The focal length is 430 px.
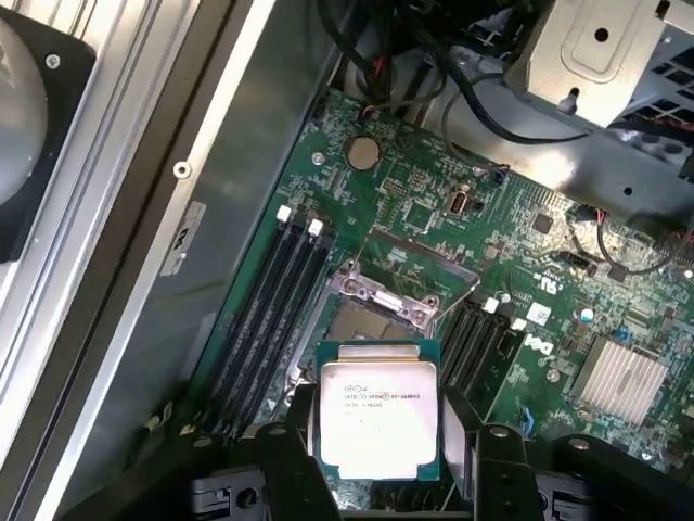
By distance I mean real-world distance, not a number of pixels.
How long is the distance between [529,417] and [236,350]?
188 mm

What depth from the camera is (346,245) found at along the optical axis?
0.893 ft

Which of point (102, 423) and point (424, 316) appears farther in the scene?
point (424, 316)

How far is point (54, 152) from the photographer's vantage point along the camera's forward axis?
0.286 meters

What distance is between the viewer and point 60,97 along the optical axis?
0.283 meters

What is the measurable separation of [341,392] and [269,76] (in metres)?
0.129

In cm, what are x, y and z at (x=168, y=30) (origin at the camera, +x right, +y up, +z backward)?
(-12.1, 15.9, -28.7)

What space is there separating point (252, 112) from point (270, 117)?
0.029 meters

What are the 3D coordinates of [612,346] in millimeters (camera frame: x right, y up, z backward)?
(167, -51, -265)

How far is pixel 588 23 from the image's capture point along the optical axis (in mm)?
184

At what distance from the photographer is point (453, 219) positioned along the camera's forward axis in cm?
27.1

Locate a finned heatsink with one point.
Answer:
[618,380]

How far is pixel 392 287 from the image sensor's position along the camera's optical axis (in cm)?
27.4

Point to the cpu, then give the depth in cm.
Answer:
(378,407), 13.5 cm

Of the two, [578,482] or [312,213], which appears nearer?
[578,482]

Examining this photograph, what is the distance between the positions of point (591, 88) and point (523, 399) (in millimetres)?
190

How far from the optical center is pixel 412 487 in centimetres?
27.7

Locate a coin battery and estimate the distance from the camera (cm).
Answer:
[363, 152], 26.4 cm

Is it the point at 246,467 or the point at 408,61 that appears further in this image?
the point at 408,61

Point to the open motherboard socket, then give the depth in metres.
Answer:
[382,309], 0.266 metres

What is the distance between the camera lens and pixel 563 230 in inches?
10.72
